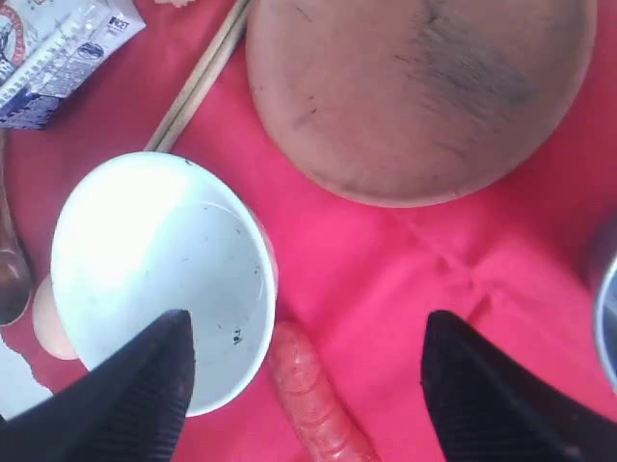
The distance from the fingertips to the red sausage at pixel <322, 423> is 134 mm.
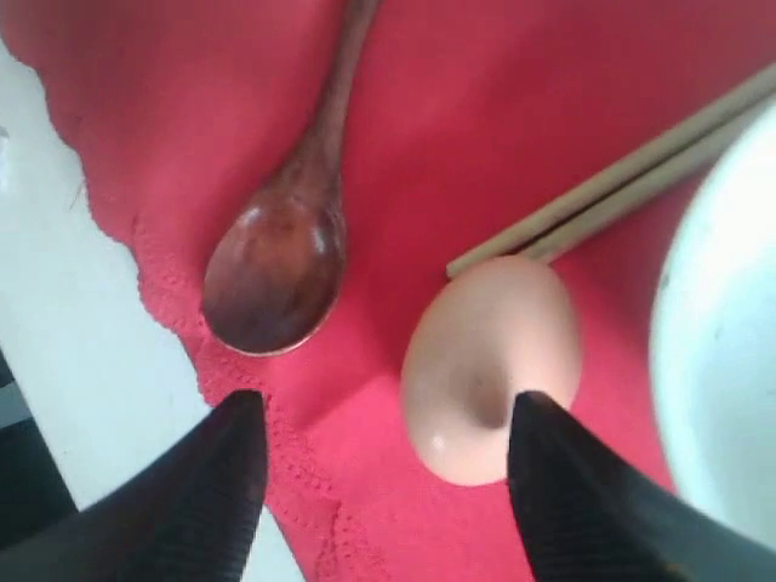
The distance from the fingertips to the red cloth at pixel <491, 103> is 102 mm.
